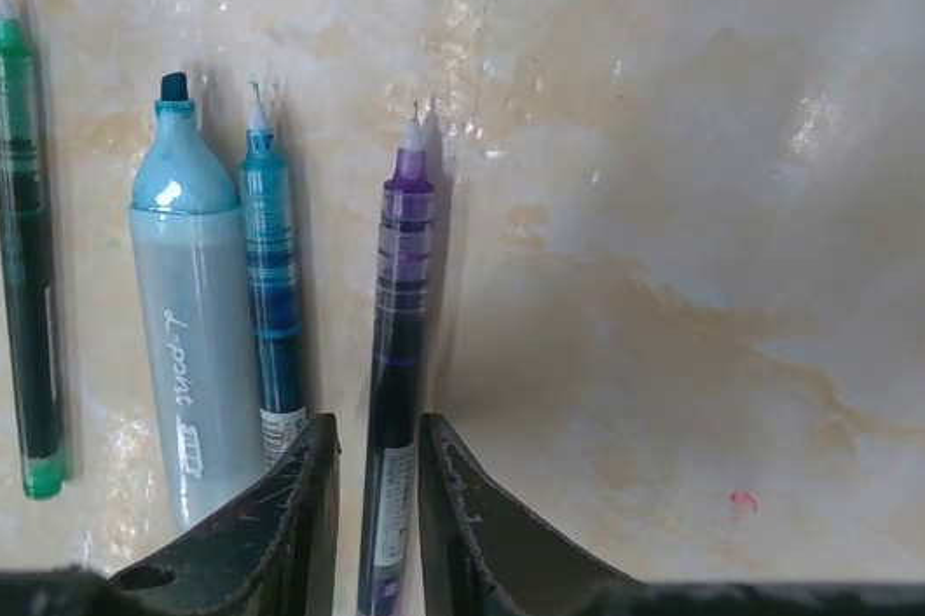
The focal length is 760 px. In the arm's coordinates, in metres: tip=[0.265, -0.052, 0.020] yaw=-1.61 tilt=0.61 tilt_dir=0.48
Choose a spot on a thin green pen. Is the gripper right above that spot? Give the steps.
Thin green pen: pixel (11, 89)
Going straight down, the gripper lands at: (381, 428)
Offset right in the image ≈ -0.081 m
Offset up in the image ≈ 0.063 m
Image right, in the arm's axes = (cos(yaw), sin(yaw)) = (cos(-1.61), sin(-1.61)) = (-0.039, -0.999)
Image up, in the arm's axes = (-sin(yaw), cos(yaw)) = (0.999, -0.039)
Move = offset right · image right + offset up · image up = -0.081 · (-0.039, -0.999) + 0.063 · (0.999, -0.039) = (0.066, 0.078) m
New position = tip + move = (0.265, -0.052) + (0.066, 0.078) = (0.331, 0.026) m
Distance to move = √(0.066² + 0.078²) = 0.102 m
Lined up (within 0.02 m)? 0.102 ≥ 0.02, so no
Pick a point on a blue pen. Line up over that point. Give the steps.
Blue pen: pixel (262, 168)
Going straight down, the gripper lands at: (381, 428)
Offset right in the image ≈ -0.023 m
Offset up in the image ≈ 0.050 m
Image right, in the arm's axes = (cos(yaw), sin(yaw)) = (cos(-1.61), sin(-1.61)) = (-0.039, -0.999)
Image up, in the arm's axes = (-sin(yaw), cos(yaw)) = (0.999, -0.039)
Move = offset right · image right + offset up · image up = -0.023 · (-0.039, -0.999) + 0.050 · (0.999, -0.039) = (0.051, 0.021) m
New position = tip + move = (0.265, -0.052) + (0.051, 0.021) = (0.316, -0.031) m
Distance to move = √(0.051² + 0.021²) = 0.055 m
Lined up before moving (within 0.02 m)? 0.055 ≥ 0.02, so no
